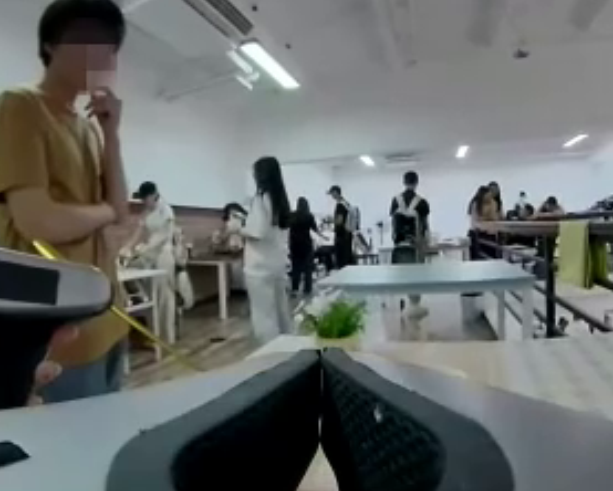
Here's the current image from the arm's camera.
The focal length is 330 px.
Input: I need to know which is nearer the camera, the point at (x=344, y=308) or the point at (x=361, y=18).
1) the point at (x=361, y=18)
2) the point at (x=344, y=308)
Output: 2) the point at (x=344, y=308)
Input: I need to know which is nearer the camera, the point at (x=175, y=284) or the point at (x=189, y=153).
1) the point at (x=189, y=153)
2) the point at (x=175, y=284)
Output: 2) the point at (x=175, y=284)
Input: I need to know which is nearer the camera, the point at (x=100, y=5) or the point at (x=235, y=169).
1) the point at (x=235, y=169)
2) the point at (x=100, y=5)
Output: 2) the point at (x=100, y=5)
